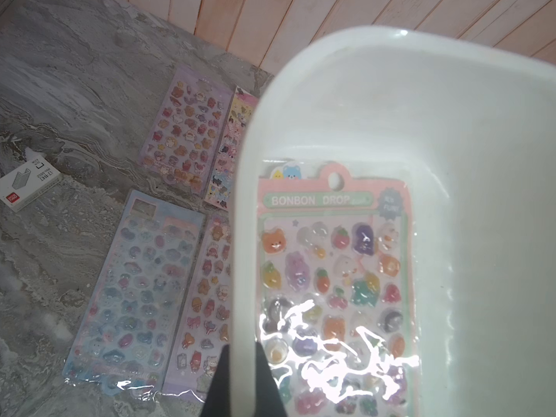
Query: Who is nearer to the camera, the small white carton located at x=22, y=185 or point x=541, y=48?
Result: the small white carton located at x=22, y=185
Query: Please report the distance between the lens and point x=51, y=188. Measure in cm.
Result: 25.8 cm
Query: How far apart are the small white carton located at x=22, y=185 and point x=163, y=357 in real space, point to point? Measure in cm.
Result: 22.3 cm
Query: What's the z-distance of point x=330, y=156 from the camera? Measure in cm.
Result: 13.5 cm
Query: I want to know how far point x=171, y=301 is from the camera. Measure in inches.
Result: 11.1 in
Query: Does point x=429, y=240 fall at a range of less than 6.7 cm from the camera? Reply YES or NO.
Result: NO
